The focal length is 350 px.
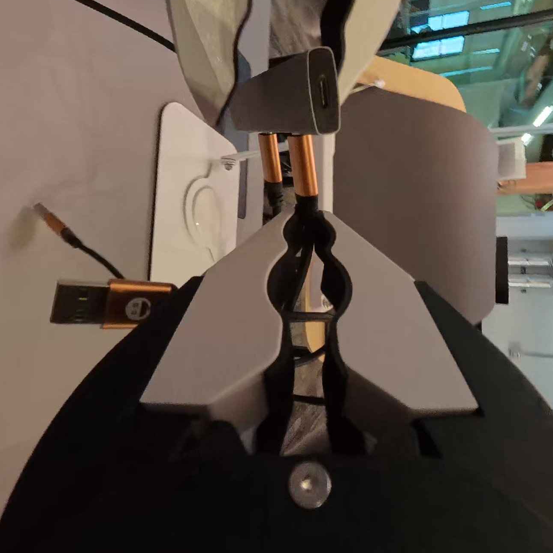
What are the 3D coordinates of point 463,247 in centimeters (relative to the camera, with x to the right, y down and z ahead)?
(25.4, -4.1, 44.1)

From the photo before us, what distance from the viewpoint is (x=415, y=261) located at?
0.400m

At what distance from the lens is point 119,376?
0.243 ft

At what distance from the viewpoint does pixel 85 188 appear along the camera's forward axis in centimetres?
29.7

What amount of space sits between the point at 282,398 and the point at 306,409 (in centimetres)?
344.9

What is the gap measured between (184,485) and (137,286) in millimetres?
66

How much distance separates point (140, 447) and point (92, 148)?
305mm

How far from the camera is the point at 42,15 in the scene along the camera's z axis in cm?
25.5

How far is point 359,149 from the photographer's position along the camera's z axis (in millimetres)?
351

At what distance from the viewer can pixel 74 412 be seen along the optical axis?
0.226ft

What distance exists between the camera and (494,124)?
4.523 meters

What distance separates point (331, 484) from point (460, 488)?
0.72 inches

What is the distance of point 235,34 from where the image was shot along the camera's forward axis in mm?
106

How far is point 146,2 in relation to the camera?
0.340 metres

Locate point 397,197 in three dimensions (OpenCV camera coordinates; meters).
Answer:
(0.141, -0.092, 0.379)

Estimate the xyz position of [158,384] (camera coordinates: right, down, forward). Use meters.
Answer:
(-0.022, 0.020, 0.072)

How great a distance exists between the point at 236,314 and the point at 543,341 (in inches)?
191.80

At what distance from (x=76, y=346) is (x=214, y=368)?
272 mm
